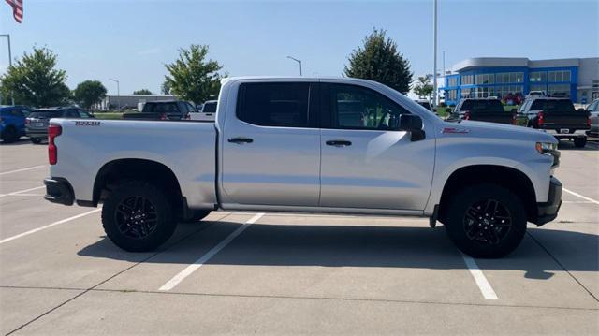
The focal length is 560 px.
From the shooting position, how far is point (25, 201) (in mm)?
10625

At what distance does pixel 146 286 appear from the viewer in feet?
18.1

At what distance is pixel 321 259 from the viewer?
257 inches

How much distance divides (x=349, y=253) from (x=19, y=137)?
26.1 m

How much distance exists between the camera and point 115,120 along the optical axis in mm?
6898

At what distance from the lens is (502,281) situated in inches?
224

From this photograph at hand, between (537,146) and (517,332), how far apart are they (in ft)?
8.63

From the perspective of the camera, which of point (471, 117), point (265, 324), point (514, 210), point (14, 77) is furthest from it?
point (14, 77)

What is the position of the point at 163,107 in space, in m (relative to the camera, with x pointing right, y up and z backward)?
(-6.02, 2.69, -24.97)

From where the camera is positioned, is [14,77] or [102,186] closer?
[102,186]

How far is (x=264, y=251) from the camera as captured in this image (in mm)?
6930

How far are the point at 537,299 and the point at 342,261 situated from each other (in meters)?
2.13

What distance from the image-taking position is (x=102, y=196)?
7012mm

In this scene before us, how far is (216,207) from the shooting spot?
22.1ft

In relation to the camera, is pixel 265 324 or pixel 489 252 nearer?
pixel 265 324

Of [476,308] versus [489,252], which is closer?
[476,308]

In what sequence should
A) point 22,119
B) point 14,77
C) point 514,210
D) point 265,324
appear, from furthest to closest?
1. point 14,77
2. point 22,119
3. point 514,210
4. point 265,324

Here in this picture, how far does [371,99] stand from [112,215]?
132 inches

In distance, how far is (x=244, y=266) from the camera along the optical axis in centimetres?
626

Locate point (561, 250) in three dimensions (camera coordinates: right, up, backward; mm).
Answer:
(3212, -1011, -6938)

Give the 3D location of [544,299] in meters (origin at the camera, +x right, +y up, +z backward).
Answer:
(2.24, -1.20, -5.16)

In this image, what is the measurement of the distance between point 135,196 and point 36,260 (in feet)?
4.33

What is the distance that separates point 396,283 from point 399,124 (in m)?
1.81
